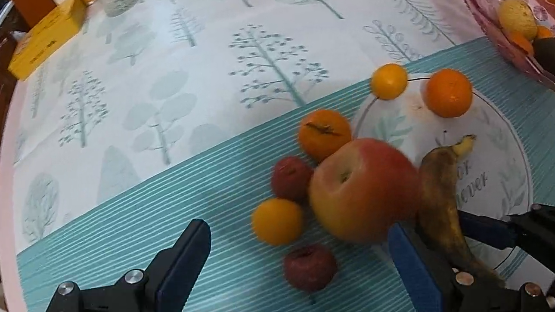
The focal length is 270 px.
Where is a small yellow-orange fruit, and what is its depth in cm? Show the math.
Location: (277, 221)
Edges: (251, 224), (304, 219)
Apparent span = sqrt((304 - 251)**2 + (224 - 219)**2) = 53 px
Physical span ~ 3.4 cm
Depth = focal length * physical span / apparent span = 270 * 3.4 / 53 = 17.3 cm
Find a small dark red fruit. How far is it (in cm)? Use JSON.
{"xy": [310, 267], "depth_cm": 15.1}
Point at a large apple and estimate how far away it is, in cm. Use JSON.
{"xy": [363, 189], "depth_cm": 13.7}
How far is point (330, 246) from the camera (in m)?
0.181
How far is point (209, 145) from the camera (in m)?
0.215
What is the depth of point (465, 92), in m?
0.190
